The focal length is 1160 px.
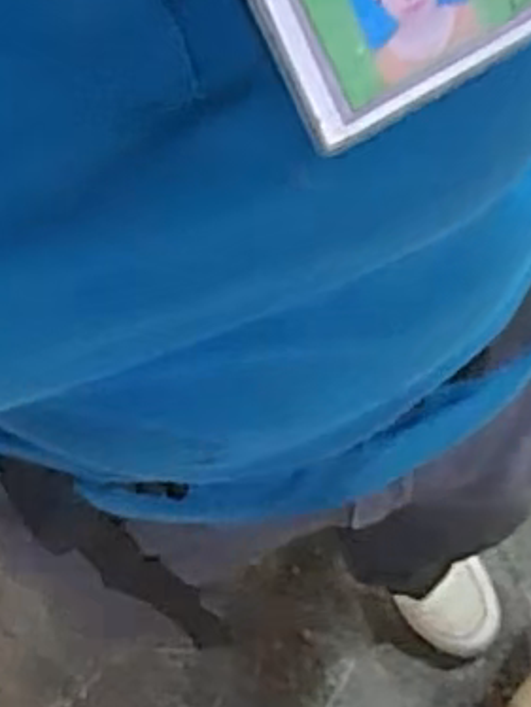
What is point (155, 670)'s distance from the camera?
1.290 metres

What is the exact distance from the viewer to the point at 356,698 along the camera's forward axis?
1.247m

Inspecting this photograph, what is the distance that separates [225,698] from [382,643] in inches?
6.81

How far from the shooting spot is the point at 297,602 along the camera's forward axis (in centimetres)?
127.8

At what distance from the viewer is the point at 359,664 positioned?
4.111 ft

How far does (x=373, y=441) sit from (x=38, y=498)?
12.9 cm

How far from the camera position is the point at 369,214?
0.260 meters

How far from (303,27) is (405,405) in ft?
0.675

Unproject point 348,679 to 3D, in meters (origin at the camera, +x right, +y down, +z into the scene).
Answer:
(0.088, 0.338, 1.252)

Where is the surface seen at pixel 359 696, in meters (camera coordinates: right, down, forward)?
(0.100, 0.354, 1.246)

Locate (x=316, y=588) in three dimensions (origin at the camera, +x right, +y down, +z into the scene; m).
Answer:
(0.056, 0.251, 1.281)

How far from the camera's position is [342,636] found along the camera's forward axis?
49.80 inches

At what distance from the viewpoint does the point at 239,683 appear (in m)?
1.256

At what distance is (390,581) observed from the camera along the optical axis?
1.186 metres

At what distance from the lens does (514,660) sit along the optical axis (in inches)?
48.88
